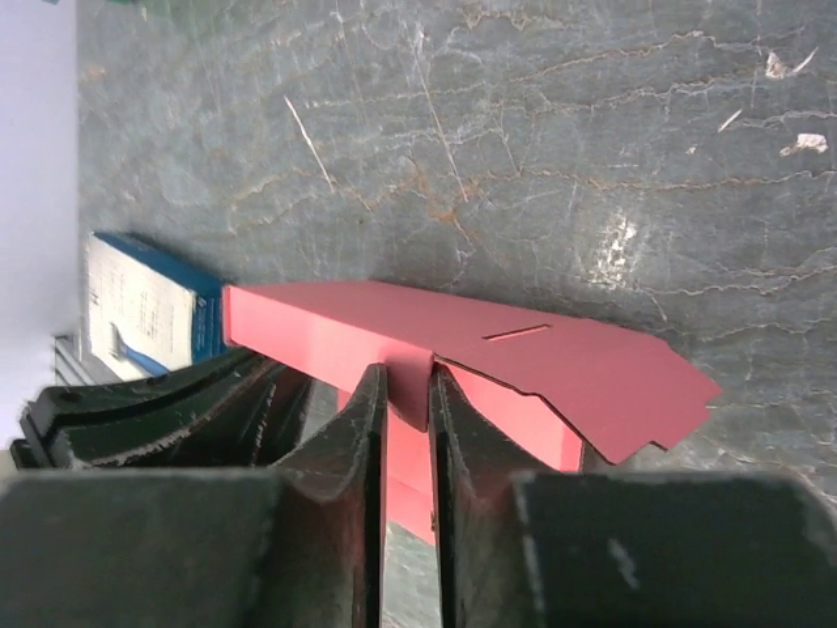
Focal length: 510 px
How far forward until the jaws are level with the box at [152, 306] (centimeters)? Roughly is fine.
16 centimetres.

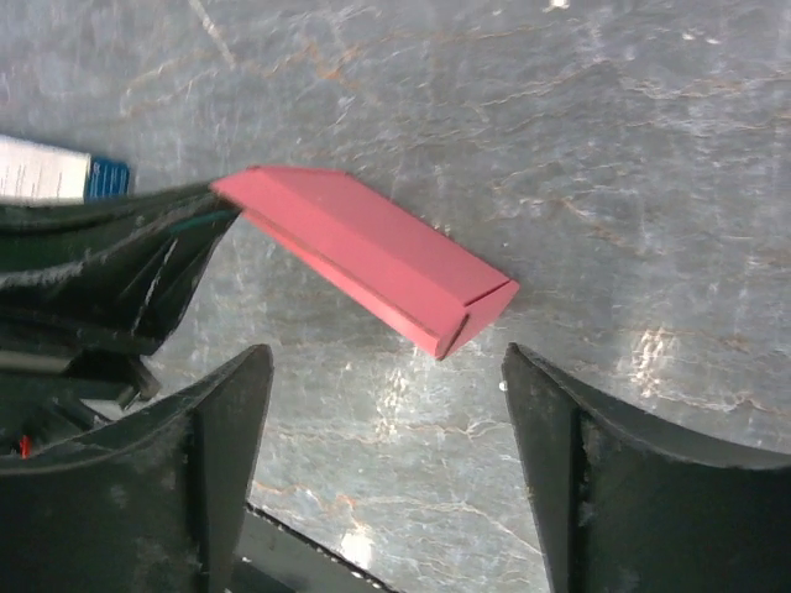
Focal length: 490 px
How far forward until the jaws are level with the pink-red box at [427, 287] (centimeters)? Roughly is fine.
5 centimetres.

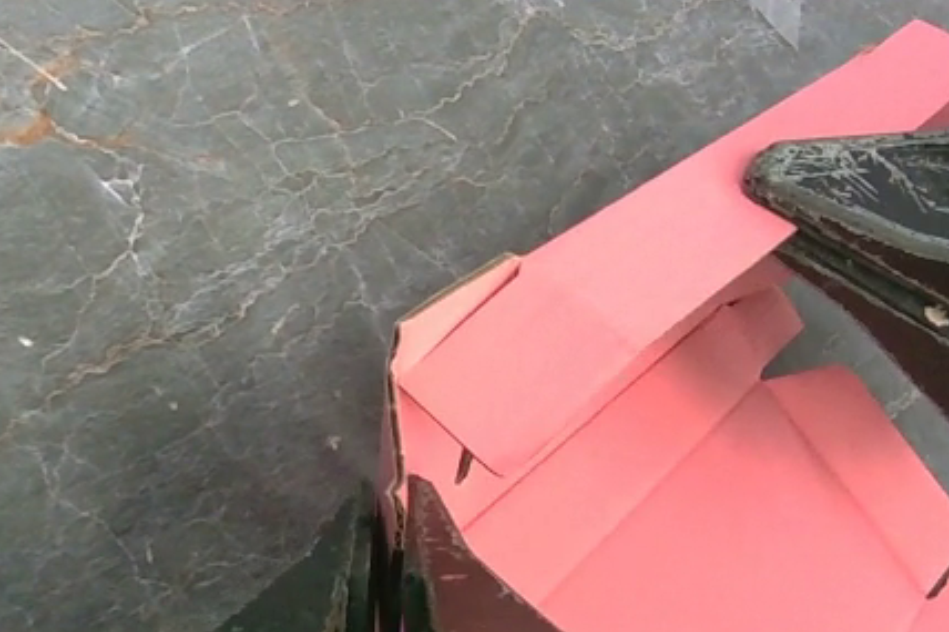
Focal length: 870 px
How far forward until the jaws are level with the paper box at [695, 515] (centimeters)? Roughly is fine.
4 centimetres.

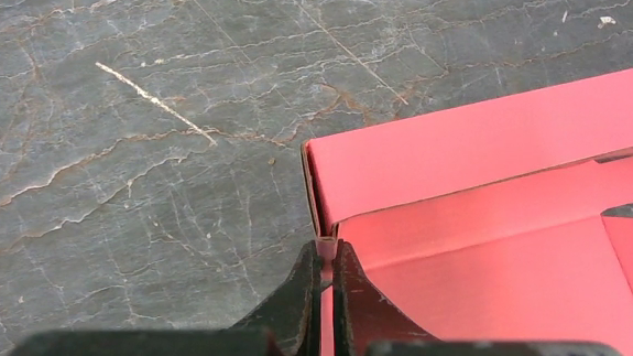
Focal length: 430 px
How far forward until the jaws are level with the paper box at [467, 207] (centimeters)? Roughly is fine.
3 centimetres.

